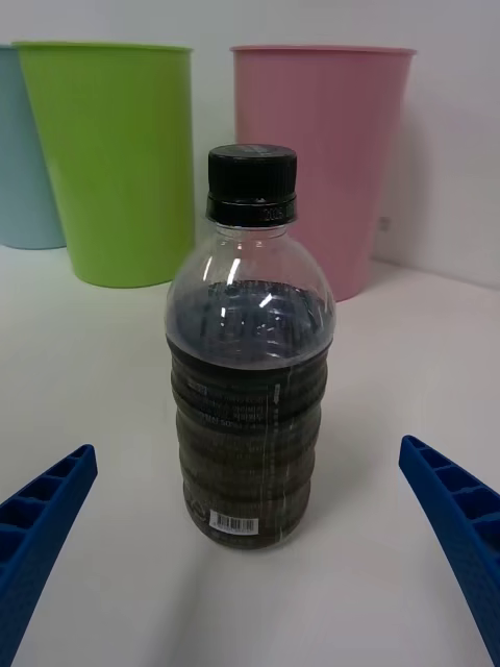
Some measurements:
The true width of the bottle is 60mm.
